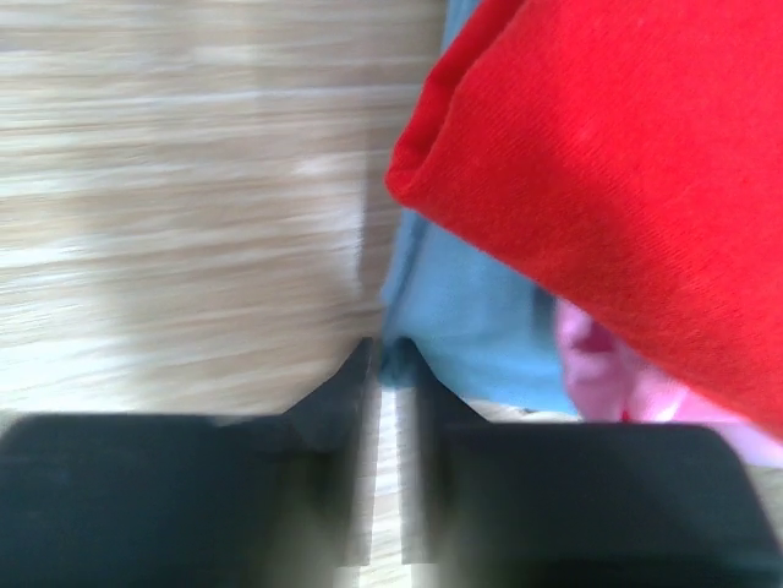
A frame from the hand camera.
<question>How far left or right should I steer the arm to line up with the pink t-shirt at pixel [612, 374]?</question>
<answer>Around 5.8 cm right.</answer>
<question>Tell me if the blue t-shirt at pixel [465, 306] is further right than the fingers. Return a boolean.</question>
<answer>True</answer>
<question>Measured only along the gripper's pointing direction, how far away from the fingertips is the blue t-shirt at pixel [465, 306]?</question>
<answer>About 0.9 cm along the axis.</answer>
